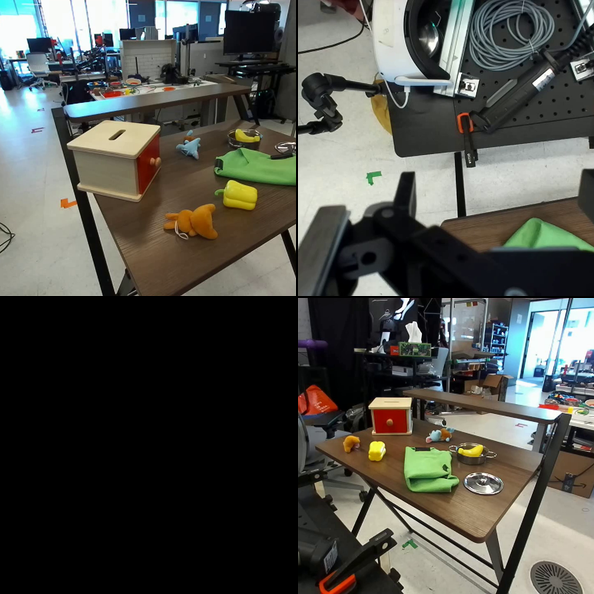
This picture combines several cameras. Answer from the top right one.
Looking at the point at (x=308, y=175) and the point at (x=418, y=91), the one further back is the point at (x=308, y=175).
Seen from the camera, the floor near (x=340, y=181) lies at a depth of 4.8 ft.
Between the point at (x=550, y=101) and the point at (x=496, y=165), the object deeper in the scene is the point at (x=496, y=165).
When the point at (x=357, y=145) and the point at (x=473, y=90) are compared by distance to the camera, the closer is the point at (x=473, y=90).
